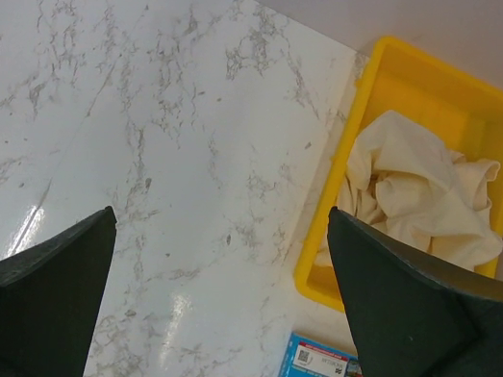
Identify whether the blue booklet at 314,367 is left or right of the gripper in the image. right
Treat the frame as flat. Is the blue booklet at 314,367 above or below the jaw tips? below
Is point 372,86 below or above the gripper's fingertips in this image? above
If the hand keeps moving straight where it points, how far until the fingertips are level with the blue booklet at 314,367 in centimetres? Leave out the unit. 2.6
